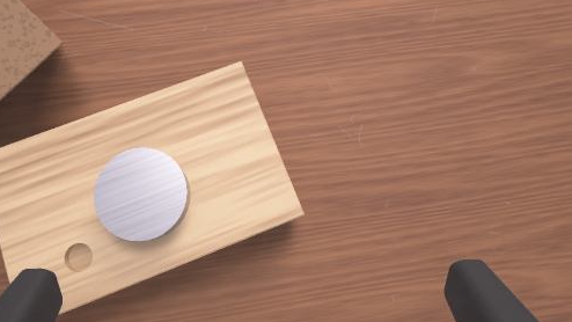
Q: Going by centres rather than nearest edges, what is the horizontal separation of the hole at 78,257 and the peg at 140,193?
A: 1.1 inches
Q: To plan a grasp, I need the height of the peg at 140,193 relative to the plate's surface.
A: 0.4 inches
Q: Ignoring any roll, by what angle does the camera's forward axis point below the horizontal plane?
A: 79 degrees
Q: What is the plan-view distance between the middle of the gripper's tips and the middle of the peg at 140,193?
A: 1.6 inches
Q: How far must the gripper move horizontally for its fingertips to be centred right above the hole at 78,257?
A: 2.1 inches
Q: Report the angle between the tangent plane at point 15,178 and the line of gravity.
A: 90 degrees
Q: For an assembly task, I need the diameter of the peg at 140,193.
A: 1.1 inches
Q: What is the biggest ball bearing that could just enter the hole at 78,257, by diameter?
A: 0.4 inches
